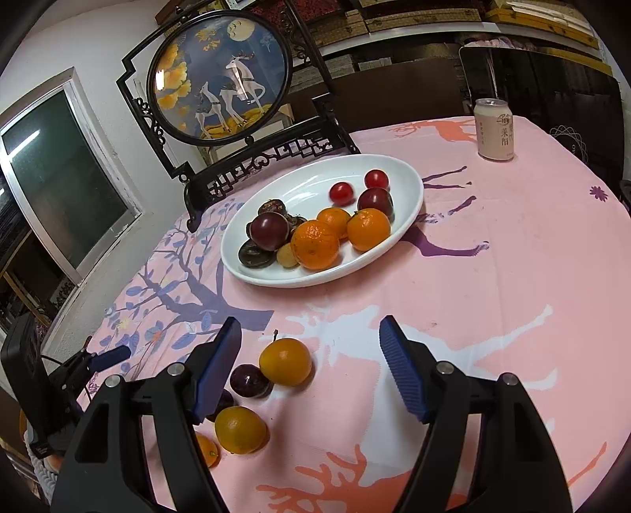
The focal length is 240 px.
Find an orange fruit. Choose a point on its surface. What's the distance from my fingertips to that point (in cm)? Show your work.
Where the fingertips would meet: at (314, 324), depth ≈ 12.9 cm
Orange fruit: at (369, 227), depth ≈ 20.6 cm
Forward = object depth - fingertip depth = 20.6 - 12.9 = 7.7 cm
Right of the fingertips ≈ 4.8 cm
Down from the fingertips ≈ -6.3 cm
Total distance = √(forward² + right² + down²) = √(7.7² + 4.8² + (-6.3)²) = 11.0 cm
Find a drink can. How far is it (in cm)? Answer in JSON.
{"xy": [493, 116], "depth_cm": 22.0}
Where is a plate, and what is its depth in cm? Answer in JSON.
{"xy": [303, 189], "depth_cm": 37.1}
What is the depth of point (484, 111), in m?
0.23
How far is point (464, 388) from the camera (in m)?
0.06
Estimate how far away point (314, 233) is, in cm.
21.1
